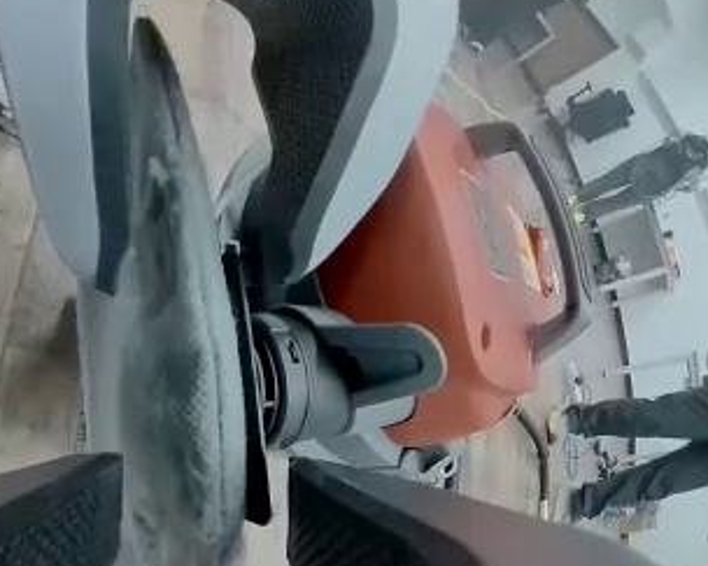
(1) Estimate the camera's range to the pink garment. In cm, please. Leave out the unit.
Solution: pink garment not found
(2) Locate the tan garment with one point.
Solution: not in this picture
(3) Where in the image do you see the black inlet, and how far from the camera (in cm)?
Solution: (343, 371), 15 cm
